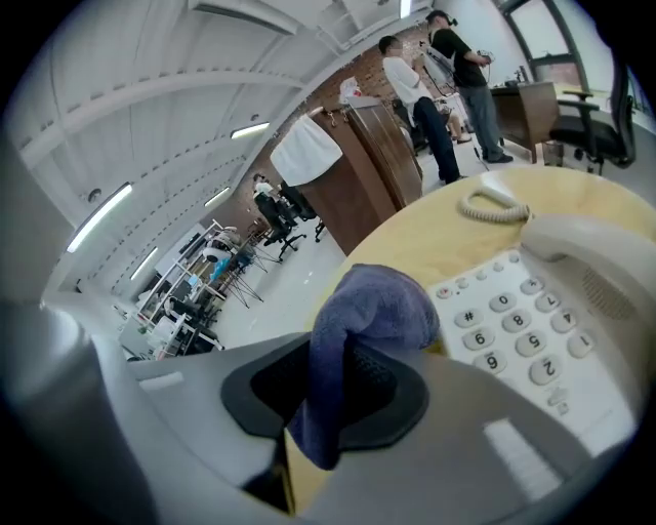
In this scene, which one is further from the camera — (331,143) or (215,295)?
(215,295)

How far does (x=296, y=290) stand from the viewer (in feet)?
5.93

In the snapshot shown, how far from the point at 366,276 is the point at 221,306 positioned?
4.52m

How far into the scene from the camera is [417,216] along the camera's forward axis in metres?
0.25

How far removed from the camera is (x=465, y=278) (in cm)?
11.2

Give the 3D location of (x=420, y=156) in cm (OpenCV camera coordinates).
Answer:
(161.8, -178.9, 221.8)

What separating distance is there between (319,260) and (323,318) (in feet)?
6.15

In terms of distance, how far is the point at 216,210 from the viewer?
437.4 centimetres

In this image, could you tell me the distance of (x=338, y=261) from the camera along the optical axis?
5.501 feet

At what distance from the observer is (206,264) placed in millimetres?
3823

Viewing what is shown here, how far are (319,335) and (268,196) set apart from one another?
8.843 ft

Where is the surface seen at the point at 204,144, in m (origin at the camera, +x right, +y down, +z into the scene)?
(-2.593, -2.345, 2.229)

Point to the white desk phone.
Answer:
(528, 342)

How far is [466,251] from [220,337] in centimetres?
329.1

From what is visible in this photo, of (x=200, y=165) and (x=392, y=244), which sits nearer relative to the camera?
(x=392, y=244)

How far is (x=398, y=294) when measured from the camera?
0.10 meters

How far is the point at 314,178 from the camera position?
0.67 m

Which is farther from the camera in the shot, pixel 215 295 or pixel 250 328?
pixel 215 295
